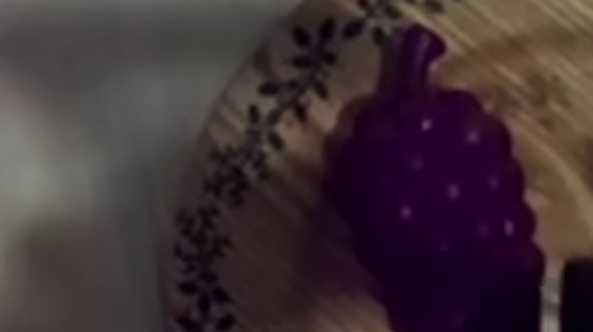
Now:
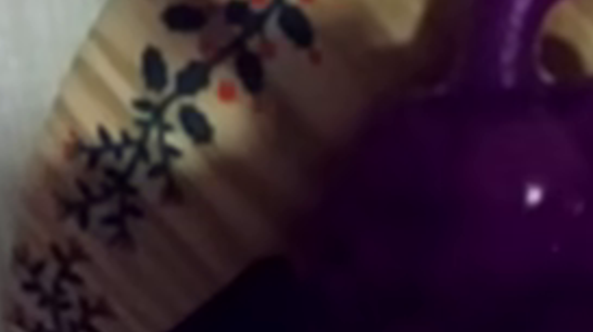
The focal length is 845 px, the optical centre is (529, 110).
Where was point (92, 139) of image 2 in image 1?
[222, 151]
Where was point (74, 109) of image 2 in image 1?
[214, 136]
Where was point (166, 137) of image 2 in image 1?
[261, 147]
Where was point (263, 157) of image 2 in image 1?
[309, 153]
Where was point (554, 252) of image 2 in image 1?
[437, 141]
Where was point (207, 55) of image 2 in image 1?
[279, 106]
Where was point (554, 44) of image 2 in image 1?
[439, 90]
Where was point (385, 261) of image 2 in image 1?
[372, 159]
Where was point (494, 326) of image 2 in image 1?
[417, 175]
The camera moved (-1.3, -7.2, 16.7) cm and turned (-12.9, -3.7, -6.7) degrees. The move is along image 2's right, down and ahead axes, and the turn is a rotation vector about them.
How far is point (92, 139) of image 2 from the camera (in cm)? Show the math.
Same point in image 1: (222, 151)
Lens distortion: too large to triangulate
Depth by eye ≈ 14.1 cm
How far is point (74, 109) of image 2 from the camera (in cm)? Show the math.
Same point in image 1: (214, 136)
Lens distortion: too large to triangulate
Depth by eye ≈ 13.9 cm
